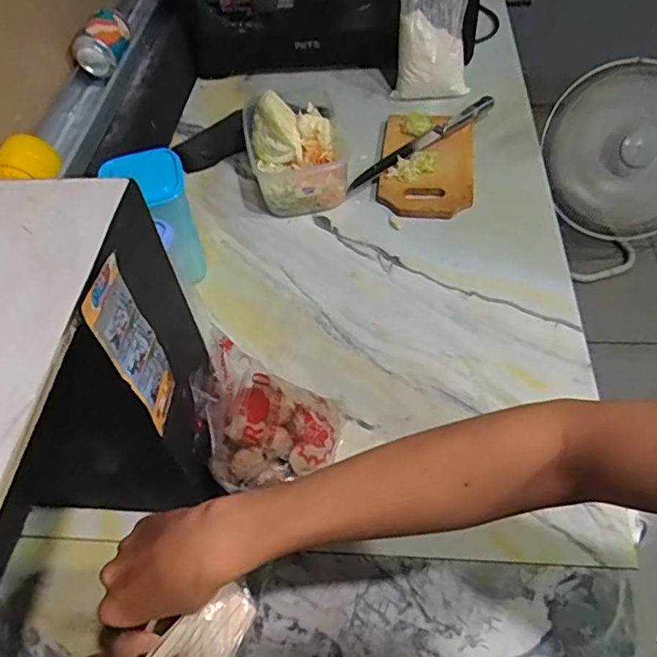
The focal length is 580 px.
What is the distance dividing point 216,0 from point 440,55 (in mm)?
371

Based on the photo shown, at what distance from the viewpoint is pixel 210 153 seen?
0.92m

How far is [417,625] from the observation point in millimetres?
506

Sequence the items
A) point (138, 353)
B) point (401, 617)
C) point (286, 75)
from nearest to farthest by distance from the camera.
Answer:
point (138, 353) < point (401, 617) < point (286, 75)

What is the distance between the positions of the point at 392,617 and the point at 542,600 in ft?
0.43

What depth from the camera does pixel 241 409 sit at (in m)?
0.52

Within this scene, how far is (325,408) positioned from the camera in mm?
591

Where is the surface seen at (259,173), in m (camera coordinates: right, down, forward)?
(-0.094, -0.209, 0.794)

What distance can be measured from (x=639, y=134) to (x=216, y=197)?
3.906ft

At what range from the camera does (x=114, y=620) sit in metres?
0.39

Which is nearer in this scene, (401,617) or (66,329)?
(66,329)

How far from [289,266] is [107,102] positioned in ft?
1.19

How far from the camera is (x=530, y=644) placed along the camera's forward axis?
19.26 inches

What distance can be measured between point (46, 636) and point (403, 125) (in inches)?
30.92

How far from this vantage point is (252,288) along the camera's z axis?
753 mm

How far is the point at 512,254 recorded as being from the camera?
0.76 meters

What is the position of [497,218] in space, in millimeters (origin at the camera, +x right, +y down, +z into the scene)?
(224, -146, 782)

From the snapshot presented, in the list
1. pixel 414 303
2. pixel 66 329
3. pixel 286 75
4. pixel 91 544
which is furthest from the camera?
pixel 286 75

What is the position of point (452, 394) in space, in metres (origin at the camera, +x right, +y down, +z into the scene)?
(0.136, 0.073, 0.643)

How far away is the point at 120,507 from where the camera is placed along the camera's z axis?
1.904 ft

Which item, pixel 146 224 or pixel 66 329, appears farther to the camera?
pixel 146 224

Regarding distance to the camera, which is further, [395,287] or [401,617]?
[395,287]

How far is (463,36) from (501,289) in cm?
47.6
